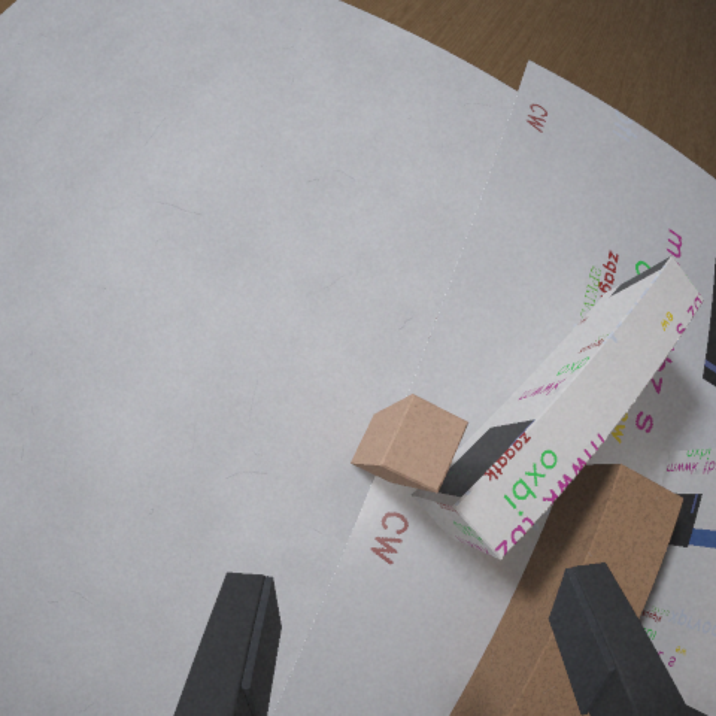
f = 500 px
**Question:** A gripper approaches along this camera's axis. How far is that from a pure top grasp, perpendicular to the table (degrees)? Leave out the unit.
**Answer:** 14

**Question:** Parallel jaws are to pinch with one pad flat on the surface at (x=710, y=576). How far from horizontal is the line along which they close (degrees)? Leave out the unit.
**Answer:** 0

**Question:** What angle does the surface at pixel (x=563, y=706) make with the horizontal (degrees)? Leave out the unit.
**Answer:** 0

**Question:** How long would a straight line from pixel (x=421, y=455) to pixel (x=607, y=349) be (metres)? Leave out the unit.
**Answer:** 0.099

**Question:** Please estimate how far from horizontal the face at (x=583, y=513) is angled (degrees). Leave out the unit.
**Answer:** 90

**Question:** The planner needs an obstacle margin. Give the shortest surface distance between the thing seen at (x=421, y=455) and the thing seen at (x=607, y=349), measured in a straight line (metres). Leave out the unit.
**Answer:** 0.012

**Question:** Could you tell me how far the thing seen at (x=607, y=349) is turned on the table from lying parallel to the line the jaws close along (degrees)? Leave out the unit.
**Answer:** 42

